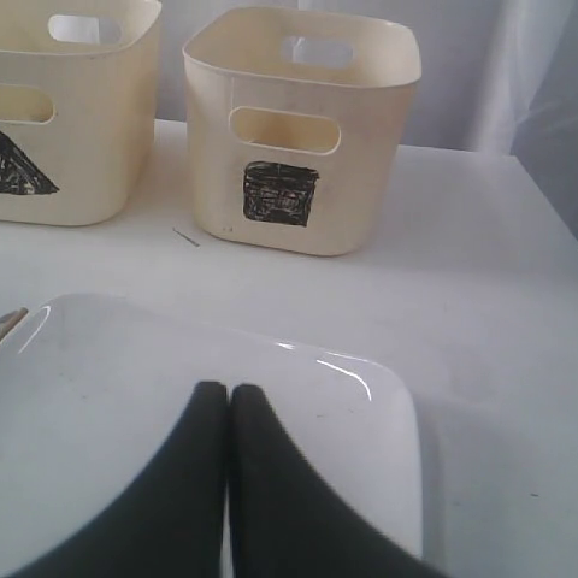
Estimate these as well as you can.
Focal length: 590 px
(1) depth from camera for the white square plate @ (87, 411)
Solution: 36.5 cm
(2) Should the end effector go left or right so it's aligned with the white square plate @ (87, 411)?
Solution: left
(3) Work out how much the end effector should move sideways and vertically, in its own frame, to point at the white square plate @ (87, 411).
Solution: 8.4 cm left / 13.9 cm down
